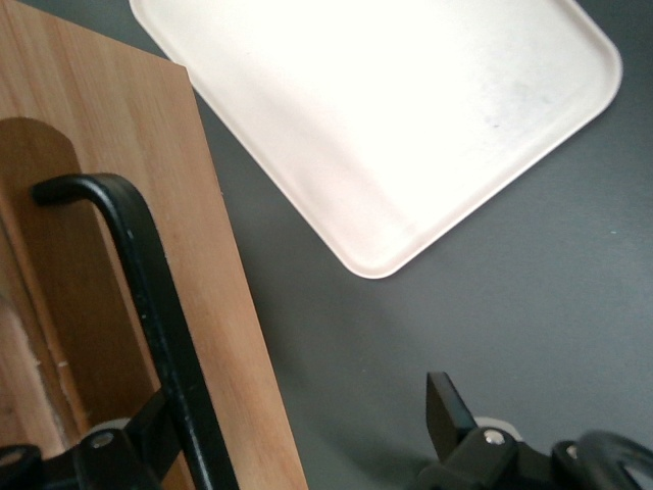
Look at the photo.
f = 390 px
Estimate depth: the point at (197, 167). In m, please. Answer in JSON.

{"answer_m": 0.216}

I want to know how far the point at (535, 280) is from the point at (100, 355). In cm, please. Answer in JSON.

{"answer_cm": 33.2}

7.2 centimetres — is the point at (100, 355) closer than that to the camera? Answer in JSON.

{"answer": false}

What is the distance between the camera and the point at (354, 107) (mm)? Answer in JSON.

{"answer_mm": 353}

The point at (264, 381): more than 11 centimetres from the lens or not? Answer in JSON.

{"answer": true}

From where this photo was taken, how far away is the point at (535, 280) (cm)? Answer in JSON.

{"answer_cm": 34.3}

